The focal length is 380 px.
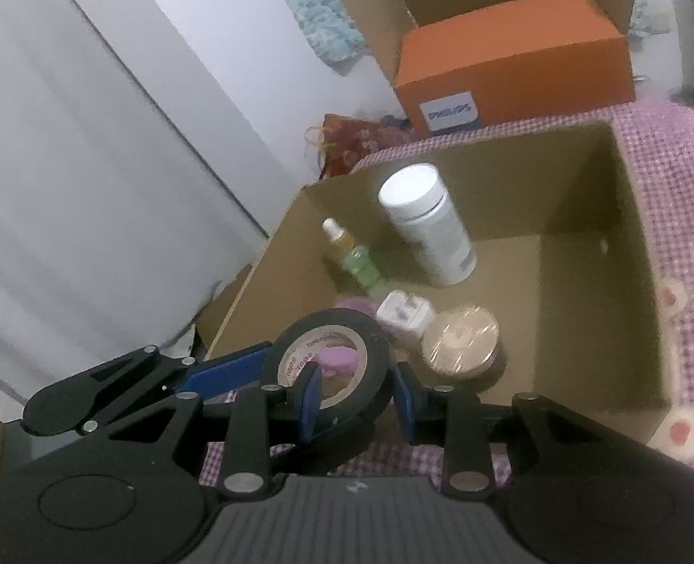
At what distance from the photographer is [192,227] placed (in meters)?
1.200

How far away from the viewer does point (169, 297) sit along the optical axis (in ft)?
3.809

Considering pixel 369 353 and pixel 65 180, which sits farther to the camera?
pixel 65 180

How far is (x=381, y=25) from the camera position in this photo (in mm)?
598

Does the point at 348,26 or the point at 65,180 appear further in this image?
the point at 348,26

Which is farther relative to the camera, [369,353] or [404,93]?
[404,93]

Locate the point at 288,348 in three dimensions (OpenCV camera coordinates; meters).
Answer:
(-0.025, 0.028, 0.160)

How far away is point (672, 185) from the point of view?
26.3 cm

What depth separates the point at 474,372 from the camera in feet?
0.790

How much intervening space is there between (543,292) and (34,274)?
1.120 m

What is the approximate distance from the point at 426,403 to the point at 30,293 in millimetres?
1098

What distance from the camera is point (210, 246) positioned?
1.270 metres

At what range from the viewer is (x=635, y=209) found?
0.170 metres

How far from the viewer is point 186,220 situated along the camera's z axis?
118.2 centimetres

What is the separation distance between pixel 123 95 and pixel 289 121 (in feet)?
1.780

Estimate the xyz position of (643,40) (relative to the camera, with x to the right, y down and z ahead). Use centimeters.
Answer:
(97.3, -79.9, 78.5)

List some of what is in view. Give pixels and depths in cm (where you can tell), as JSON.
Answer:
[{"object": "white plug adapter", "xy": [404, 311], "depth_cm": 29.0}, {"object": "green dropper bottle", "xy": [355, 257], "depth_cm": 35.1}, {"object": "gold-lidded jar", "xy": [461, 340], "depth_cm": 25.4}, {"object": "purple lid", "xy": [340, 355], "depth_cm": 15.2}, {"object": "white bottle", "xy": [428, 231], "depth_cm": 29.2}, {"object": "box", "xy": [634, 288]}]

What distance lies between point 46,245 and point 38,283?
10.5 centimetres
